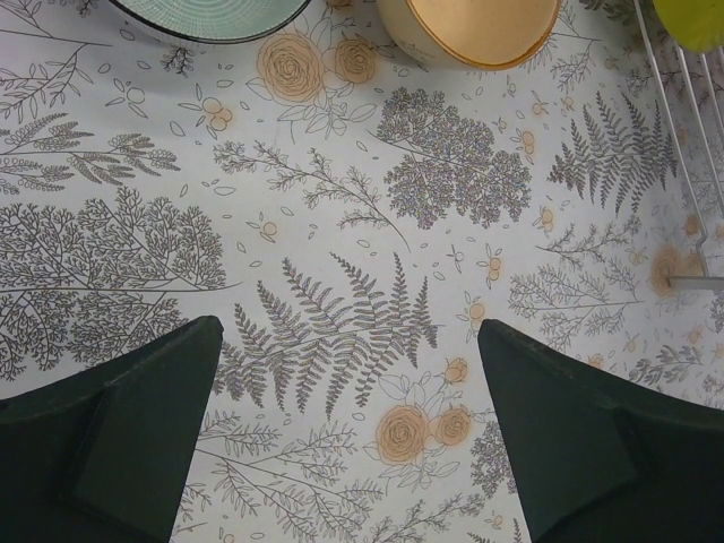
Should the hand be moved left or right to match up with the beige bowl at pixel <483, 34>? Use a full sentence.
Horizontally, the beige bowl at pixel <483, 34> is offset from the gripper to the right.
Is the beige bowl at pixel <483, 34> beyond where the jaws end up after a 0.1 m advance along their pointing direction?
Yep
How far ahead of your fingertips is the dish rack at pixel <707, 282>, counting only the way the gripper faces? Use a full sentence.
The dish rack lies ahead of the gripper tips, along the gripper axis, by 0.156 m.
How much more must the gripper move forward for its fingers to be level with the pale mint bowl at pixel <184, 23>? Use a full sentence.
For the fingertips to be even with the pale mint bowl at pixel <184, 23>, the arm must advance 0.145 m.
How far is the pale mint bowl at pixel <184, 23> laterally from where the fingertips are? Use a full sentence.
For the fingers to line up with the pale mint bowl at pixel <184, 23>, the hand should shift 0.080 m left.
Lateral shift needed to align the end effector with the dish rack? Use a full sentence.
Relative to the jaws, the side-to-side position of the dish rack is 0.304 m right.
